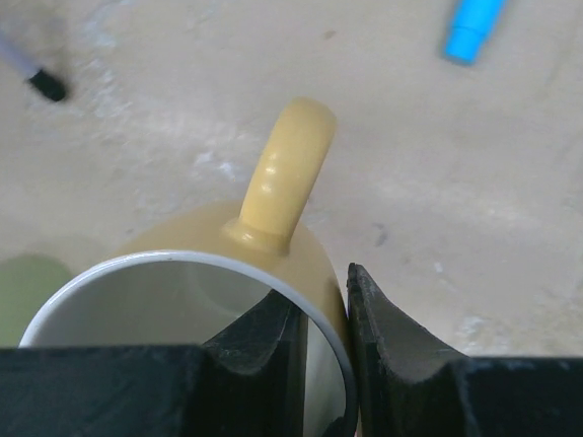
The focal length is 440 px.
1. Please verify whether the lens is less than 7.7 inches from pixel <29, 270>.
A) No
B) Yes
A) No
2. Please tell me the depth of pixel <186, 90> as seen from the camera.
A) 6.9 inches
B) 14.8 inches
B) 14.8 inches
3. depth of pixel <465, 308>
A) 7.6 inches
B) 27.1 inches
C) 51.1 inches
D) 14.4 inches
D) 14.4 inches
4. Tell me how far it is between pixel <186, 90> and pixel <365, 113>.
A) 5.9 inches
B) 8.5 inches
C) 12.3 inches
A) 5.9 inches
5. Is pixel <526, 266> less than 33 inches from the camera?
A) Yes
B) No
A) Yes
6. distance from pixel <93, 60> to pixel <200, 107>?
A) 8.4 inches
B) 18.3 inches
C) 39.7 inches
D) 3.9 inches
D) 3.9 inches
